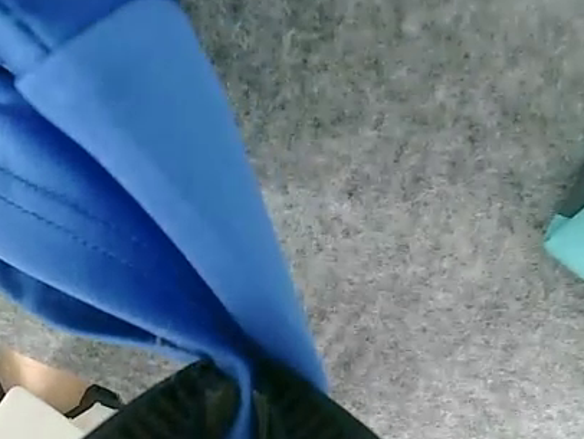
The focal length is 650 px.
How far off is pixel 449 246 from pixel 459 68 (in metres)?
0.05

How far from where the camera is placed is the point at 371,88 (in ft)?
0.60

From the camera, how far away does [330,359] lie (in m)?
0.22

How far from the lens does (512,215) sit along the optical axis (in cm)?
19.6

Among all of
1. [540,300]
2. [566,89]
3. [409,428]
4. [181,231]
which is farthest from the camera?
[409,428]

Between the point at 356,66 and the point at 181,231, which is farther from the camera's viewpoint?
the point at 356,66

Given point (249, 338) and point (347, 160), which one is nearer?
point (249, 338)

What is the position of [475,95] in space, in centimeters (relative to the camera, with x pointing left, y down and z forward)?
(-5.0, -3.4, 18.2)

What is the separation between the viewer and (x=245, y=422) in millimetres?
127

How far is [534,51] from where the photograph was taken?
0.18 meters

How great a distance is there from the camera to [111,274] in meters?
0.15

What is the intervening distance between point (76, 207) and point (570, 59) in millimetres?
132

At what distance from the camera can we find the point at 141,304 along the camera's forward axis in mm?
146

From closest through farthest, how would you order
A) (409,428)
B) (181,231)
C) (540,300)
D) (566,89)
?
(181,231), (566,89), (540,300), (409,428)

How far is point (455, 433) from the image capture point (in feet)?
0.77

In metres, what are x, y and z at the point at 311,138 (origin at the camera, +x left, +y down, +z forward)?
(-0.006, -0.023, 0.191)

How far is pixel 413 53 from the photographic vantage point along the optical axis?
7.05 inches

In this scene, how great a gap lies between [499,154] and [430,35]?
0.130ft

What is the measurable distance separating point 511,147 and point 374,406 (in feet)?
0.34

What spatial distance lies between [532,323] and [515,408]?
1.42 inches

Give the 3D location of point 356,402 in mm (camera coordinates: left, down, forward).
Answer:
(-23, 66, 231)

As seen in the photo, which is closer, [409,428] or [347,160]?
[347,160]
